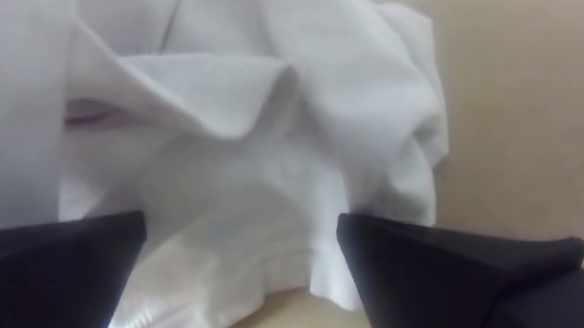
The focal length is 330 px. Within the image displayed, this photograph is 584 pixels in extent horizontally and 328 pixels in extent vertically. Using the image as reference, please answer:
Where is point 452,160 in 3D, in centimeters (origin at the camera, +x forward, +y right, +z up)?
(15.0, 8.0, 0.1)

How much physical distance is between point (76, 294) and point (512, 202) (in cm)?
16.9

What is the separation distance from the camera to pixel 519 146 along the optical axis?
138 mm

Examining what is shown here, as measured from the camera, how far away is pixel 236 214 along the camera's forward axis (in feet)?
0.410

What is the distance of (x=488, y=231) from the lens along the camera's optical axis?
130 millimetres

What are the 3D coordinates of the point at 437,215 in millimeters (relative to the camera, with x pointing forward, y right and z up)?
(142, 68, -25)

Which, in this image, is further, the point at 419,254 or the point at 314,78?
the point at 314,78

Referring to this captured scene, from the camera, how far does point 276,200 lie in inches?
4.99

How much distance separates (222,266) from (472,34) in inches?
7.52

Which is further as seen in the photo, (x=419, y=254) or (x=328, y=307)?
(x=328, y=307)

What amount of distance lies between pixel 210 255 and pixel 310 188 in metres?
0.049

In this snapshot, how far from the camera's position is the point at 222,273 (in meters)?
0.132

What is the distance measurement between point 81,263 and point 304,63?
0.304ft

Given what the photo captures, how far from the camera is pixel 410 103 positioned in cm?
10.8

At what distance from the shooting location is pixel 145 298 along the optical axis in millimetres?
130

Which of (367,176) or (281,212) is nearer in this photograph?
(367,176)

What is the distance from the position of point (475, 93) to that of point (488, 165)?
0.042 metres

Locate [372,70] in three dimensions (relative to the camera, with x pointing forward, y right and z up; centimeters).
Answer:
(11.0, 2.9, 3.2)

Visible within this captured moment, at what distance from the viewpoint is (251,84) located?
0.361ft

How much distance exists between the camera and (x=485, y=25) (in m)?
0.171

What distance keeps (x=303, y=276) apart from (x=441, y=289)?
3.23 inches

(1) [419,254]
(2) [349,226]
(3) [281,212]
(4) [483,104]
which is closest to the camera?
(1) [419,254]

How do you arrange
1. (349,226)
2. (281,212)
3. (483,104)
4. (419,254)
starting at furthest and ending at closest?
(483,104), (281,212), (349,226), (419,254)
